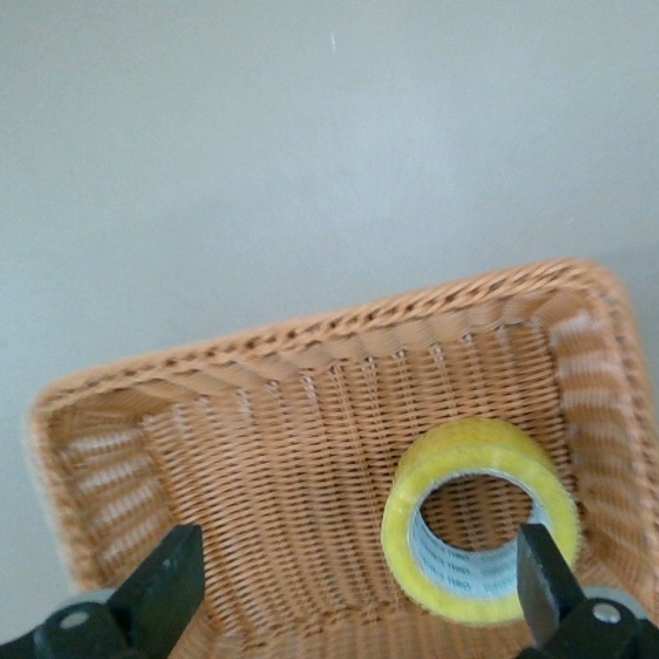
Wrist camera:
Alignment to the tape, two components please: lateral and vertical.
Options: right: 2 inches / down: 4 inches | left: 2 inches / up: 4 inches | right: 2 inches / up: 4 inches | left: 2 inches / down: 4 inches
right: 2 inches / down: 4 inches
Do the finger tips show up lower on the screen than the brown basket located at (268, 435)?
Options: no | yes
yes
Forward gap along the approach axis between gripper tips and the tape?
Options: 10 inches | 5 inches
5 inches
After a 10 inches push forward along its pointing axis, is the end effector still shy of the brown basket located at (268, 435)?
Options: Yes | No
No
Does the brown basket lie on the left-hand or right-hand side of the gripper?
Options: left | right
left
